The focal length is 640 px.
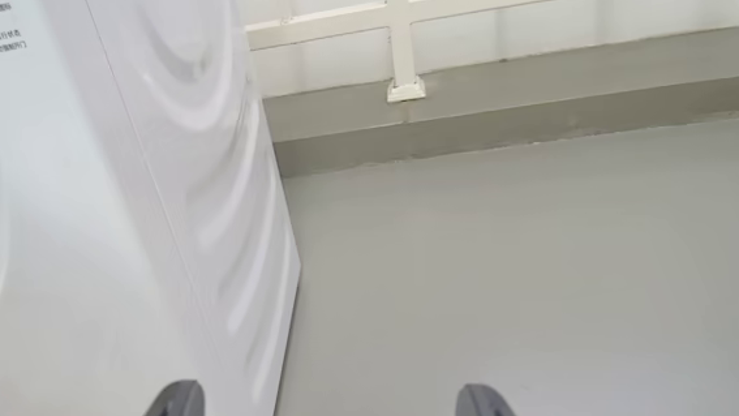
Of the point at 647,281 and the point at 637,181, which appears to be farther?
the point at 637,181

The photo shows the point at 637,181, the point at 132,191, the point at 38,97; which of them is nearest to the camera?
the point at 38,97

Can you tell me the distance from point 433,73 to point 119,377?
40.63 inches

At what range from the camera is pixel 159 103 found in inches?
18.81

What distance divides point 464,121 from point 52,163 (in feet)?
2.828

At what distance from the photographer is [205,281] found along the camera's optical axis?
1.707ft

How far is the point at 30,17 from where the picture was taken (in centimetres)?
34.3

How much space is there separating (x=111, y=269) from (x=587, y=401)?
47.0cm

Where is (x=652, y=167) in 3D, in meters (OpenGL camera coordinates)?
(0.422, 0.057, -1.026)

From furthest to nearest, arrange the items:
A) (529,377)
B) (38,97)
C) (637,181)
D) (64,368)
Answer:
(637,181)
(529,377)
(64,368)
(38,97)

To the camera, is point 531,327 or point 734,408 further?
point 531,327

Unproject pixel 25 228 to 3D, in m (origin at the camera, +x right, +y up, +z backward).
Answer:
(-0.225, -0.013, -0.406)

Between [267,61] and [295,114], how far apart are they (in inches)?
5.19

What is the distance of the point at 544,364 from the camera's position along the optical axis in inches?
27.31

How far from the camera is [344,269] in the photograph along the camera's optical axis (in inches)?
35.92

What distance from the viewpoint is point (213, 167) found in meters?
0.579

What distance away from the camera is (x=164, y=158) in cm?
47.5

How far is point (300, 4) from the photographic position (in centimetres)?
124.2

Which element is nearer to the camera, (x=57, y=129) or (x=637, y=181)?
(x=57, y=129)

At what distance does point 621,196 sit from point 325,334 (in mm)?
478

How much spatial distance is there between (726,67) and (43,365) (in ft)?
3.693

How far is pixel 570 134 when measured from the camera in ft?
3.796

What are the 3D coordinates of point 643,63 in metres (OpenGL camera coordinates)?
(0.476, 0.249, -1.218)
